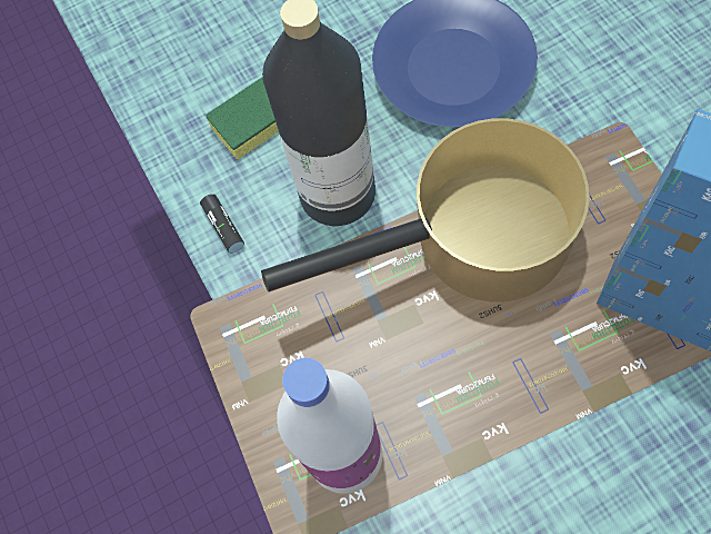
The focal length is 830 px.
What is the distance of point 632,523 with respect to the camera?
0.79 metres

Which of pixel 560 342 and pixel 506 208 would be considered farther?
pixel 506 208

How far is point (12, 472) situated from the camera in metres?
1.58

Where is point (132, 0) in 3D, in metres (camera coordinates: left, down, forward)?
(0.289, -0.346, 1.075)

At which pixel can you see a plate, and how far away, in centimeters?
(454, 60), 99.7 centimeters

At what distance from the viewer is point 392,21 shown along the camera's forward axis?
39.51 inches

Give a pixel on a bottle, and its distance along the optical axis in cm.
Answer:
(329, 426), 61.4 cm

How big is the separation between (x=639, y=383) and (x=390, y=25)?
50.5 centimetres

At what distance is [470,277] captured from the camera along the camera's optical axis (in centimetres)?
83.0

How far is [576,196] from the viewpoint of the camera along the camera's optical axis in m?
0.86

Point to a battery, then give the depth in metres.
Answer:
(221, 223), 0.920 metres

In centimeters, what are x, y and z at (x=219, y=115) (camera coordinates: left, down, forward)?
(15.9, -17.7, 96.5)

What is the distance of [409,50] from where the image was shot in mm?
1006

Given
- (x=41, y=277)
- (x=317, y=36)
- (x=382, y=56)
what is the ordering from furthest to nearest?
(x=41, y=277)
(x=382, y=56)
(x=317, y=36)

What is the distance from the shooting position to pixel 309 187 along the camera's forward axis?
0.85m

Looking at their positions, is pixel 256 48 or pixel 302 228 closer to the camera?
pixel 302 228

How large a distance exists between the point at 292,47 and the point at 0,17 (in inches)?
63.13

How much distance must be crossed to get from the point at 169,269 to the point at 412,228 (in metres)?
1.00

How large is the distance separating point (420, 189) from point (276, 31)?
0.33 meters

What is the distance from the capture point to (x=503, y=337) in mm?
865
